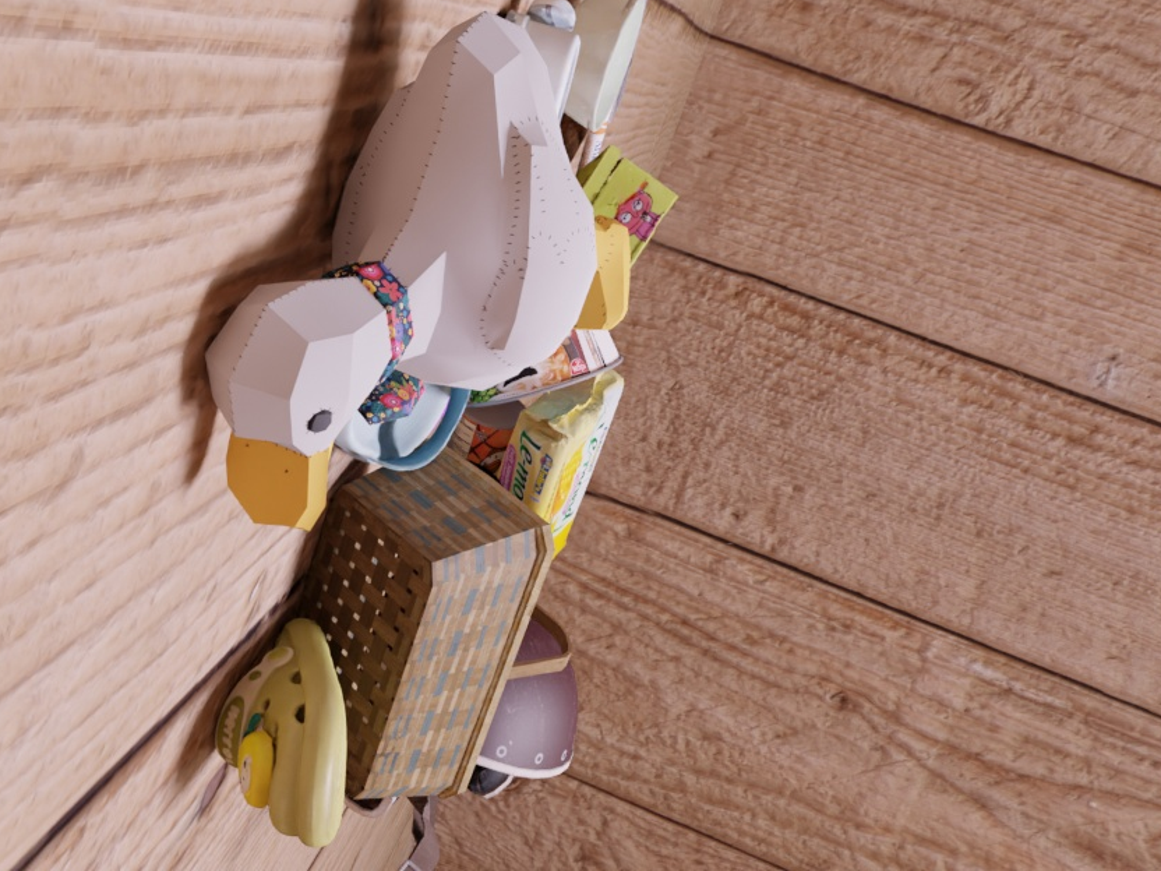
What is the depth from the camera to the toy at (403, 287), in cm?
63.6
